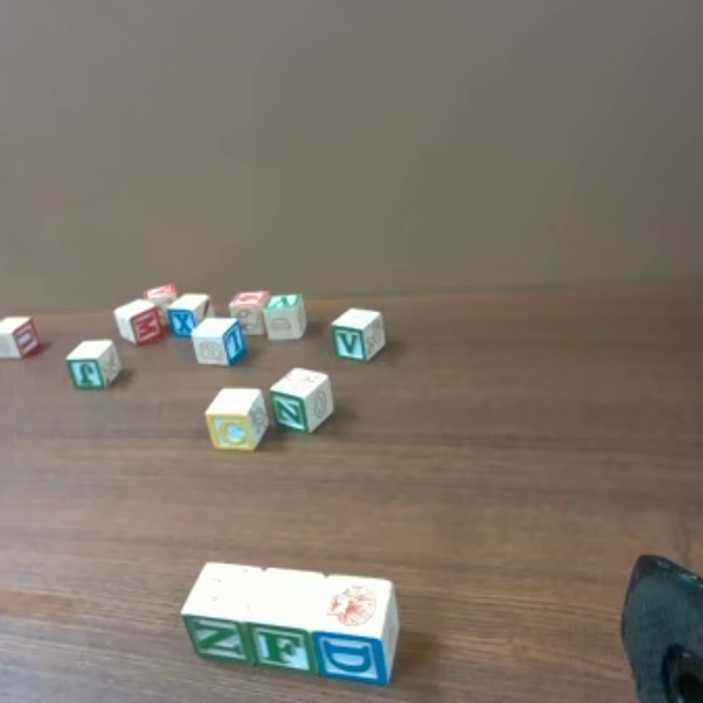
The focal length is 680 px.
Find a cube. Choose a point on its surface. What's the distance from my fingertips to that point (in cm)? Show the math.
Where the fingertips would meet: at (297, 587), depth ~ 9.5 cm
Cube: at (302, 392), depth ~ 44.6 cm
Forward = object depth - fingertip depth = 44.6 - 9.5 = 35.1 cm
Right of the fingertips ~ 0.3 cm
Down from the fingertips ~ 0.0 cm
Total distance = sqrt(forward**2 + right**2 + down**2) = sqrt(35.1**2 + 0.3**2 + 0.0**2) = 35.1 cm
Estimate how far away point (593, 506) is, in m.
0.349
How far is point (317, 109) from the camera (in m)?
0.578
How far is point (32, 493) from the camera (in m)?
0.443
